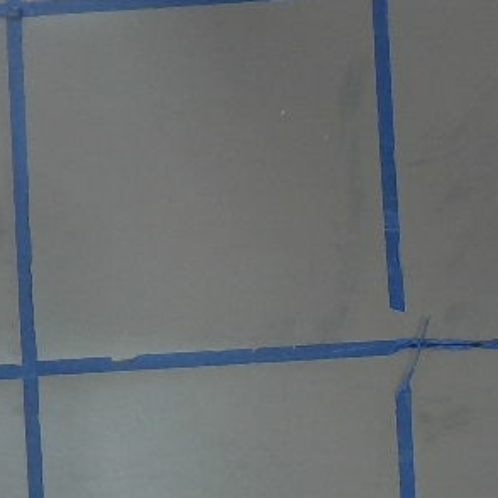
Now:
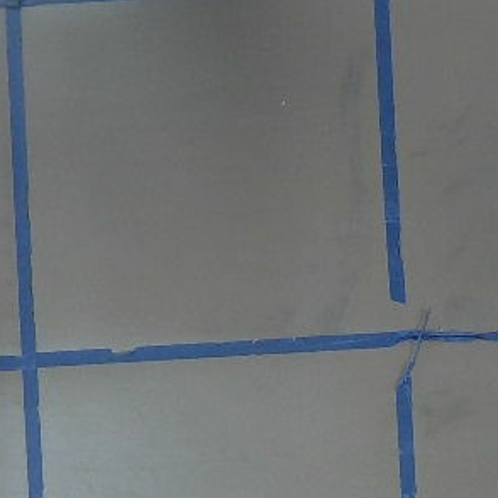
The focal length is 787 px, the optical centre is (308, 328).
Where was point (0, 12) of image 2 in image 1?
[1, 22]
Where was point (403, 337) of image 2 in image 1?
[402, 346]
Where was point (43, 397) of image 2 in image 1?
[43, 405]
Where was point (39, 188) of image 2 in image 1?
[40, 197]
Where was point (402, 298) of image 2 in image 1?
[401, 307]
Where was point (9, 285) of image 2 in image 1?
[9, 293]
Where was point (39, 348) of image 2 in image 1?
[40, 356]
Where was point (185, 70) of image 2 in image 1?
[185, 79]
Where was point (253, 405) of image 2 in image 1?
[252, 413]
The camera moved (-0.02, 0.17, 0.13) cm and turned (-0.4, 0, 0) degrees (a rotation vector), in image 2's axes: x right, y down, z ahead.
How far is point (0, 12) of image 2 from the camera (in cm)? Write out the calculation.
In image 1: (1, 22)
Lens distortion: small
With the camera's turn undone = (1, 22) rotated by (0.4, 0, 0) degrees = (0, 16)
Shift in y = 16 - 12 = 4 px, too small to triangulate
Depth ≈ 51.6 cm
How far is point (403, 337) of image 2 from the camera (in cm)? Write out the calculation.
In image 1: (402, 346)
Lens distortion: small
With the camera's turn undone = (402, 346) rotated by (0.4, 0, 0) degrees = (402, 341)
Shift in y = 341 - 337 = 4 px, too small to triangulate
Depth ≈ 51.5 cm
